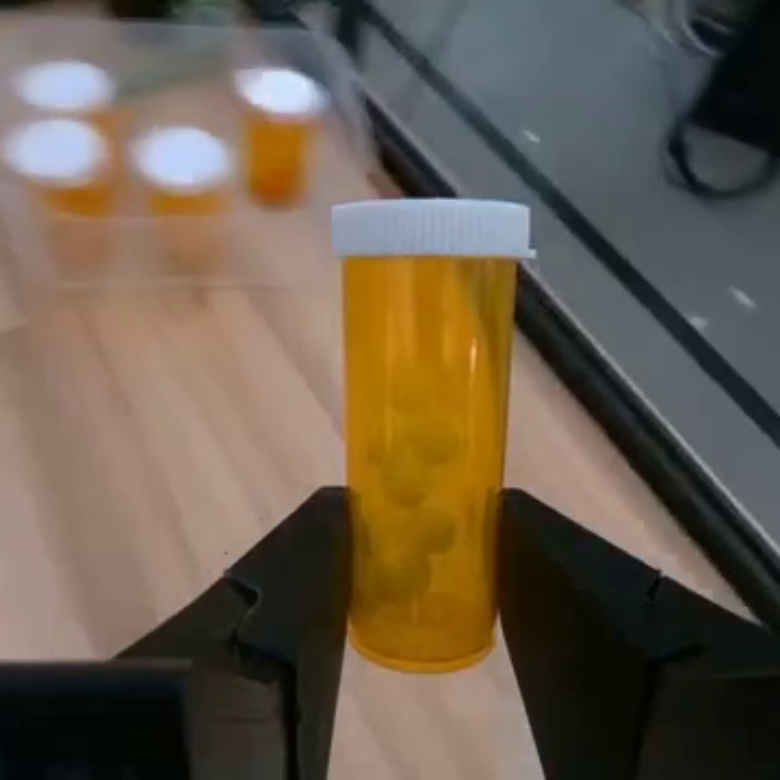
[request] How far are you from the round white cap seen at (66, 85)? Measure from the fingertips. In inches, please. Reply in plain English.
[reply] The straight-line distance between the gripper tips and the round white cap seen at (66, 85) is 14.7 inches.
